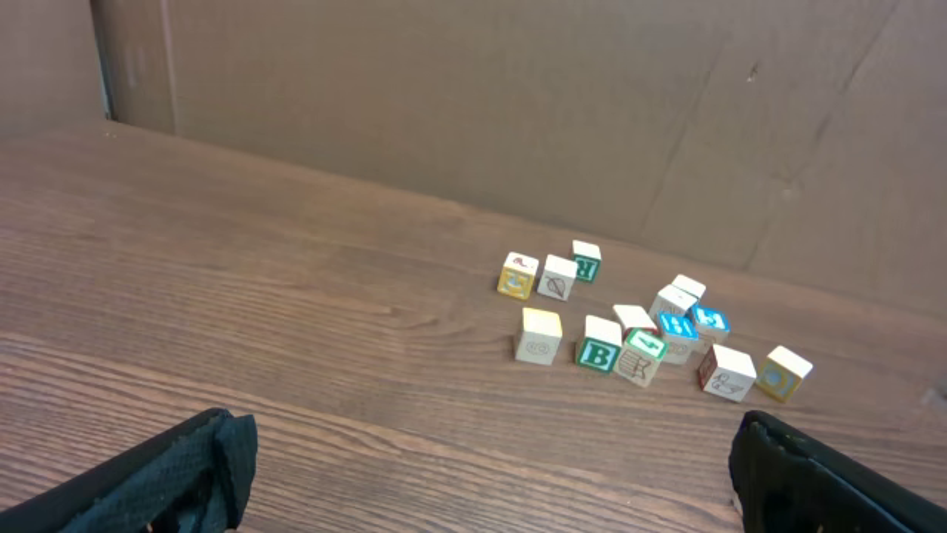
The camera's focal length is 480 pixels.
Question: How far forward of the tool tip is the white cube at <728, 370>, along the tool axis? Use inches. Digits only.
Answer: 9.2

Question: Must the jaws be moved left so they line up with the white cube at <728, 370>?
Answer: no

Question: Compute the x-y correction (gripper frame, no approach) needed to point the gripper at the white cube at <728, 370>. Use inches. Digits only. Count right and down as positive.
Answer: 7.9, 6.6

